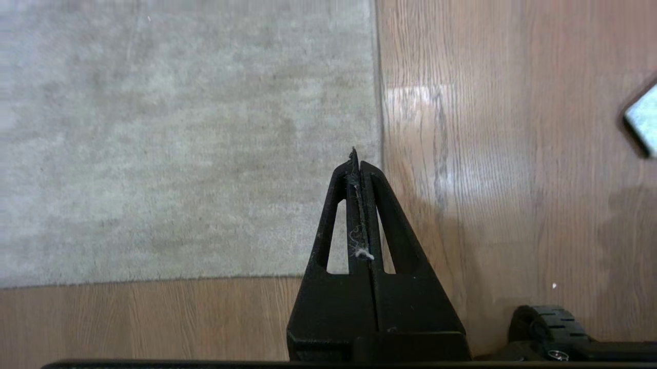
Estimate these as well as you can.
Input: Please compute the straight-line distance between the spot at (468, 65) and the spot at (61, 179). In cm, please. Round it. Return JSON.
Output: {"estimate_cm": 79}
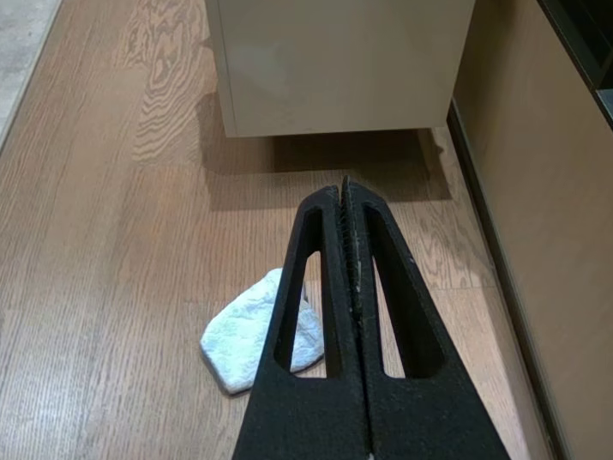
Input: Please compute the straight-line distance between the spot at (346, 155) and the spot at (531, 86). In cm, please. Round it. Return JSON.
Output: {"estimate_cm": 40}
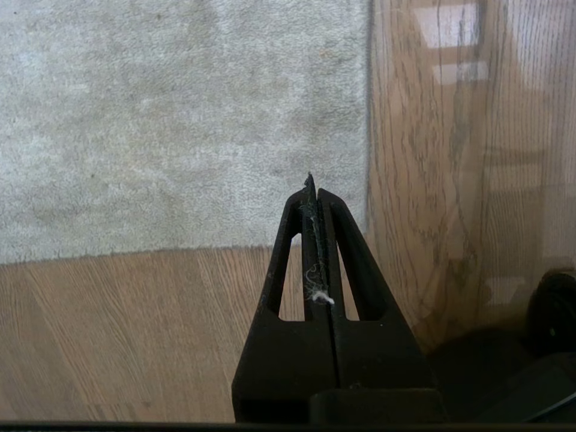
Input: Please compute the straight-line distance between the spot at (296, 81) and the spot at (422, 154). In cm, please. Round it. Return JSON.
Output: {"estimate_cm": 17}
